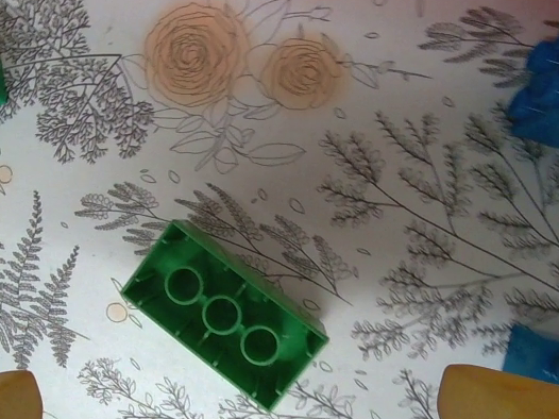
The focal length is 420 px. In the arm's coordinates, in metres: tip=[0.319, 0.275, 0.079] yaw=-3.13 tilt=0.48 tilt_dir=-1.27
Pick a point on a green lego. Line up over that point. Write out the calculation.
Green lego: pixel (223, 314)
Spot straight below the gripper: (258, 339)
Error right in the image ≈ -0.012 m
Error up in the image ≈ 0.007 m
Image right, in the arm's axes = (cos(yaw), sin(yaw)) = (cos(-3.13), sin(-3.13)) = (-1.000, -0.012)
Image up, in the arm's axes = (-sin(yaw), cos(yaw)) = (0.012, -1.000)
Move = error right × image right + error up × image up = -0.012 × (-1.000, -0.012) + 0.007 × (0.012, -1.000) = (0.012, -0.007) m
Target = tip + move = (0.319, 0.275) + (0.012, -0.007) = (0.331, 0.268) m
Length of the move = √(0.012² + (-0.007)²) = 0.014 m
Lined up before the move (within 0.02 m)? 0.014 < 0.02, so yes
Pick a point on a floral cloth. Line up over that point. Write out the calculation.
Floral cloth: pixel (402, 220)
Spot straight below the gripper: (258, 339)
Error right in the image ≈ 0.051 m
Error up in the image ≈ 0.039 m
Image right, in the arm's axes = (cos(yaw), sin(yaw)) = (cos(-3.13), sin(-3.13)) = (-1.000, -0.012)
Image up, in the arm's axes = (-sin(yaw), cos(yaw)) = (0.012, -1.000)
Move = error right × image right + error up × image up = 0.051 × (-1.000, -0.012) + 0.039 × (0.012, -1.000) = (-0.051, -0.040) m
Target = tip + move = (0.319, 0.275) + (-0.051, -0.040) = (0.268, 0.235) m
Length of the move = √((-0.051)² + (-0.040)²) = 0.065 m
Lined up before the move (within 0.02 m)? 0.065 ≥ 0.02, so no
